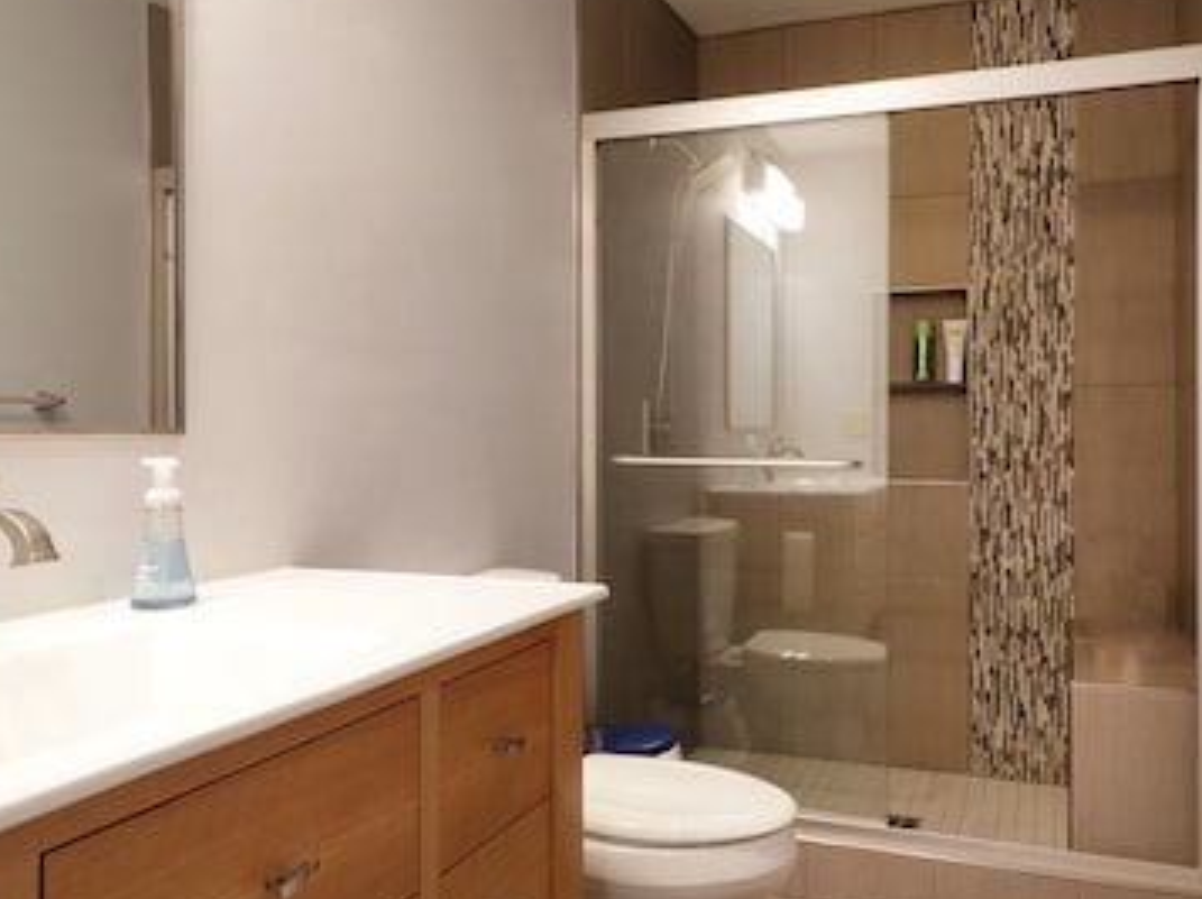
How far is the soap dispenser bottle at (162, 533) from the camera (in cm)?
132.9
